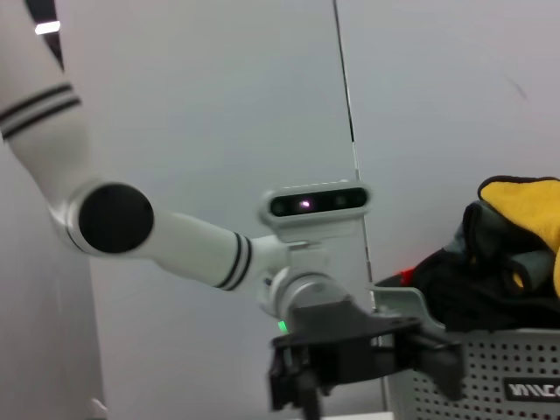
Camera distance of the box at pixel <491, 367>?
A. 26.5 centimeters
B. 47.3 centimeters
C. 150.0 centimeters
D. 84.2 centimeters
B.

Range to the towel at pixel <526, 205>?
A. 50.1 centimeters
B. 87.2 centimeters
A.

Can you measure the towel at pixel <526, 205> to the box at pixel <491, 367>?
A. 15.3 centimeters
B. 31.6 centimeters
A.

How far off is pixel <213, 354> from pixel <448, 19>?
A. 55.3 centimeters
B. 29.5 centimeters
A.

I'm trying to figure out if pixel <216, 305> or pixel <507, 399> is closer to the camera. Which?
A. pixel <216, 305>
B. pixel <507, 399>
B.

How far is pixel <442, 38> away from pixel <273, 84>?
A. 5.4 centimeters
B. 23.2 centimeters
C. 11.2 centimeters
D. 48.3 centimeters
B.

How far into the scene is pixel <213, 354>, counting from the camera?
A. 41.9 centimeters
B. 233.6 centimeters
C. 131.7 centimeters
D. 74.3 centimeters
D.

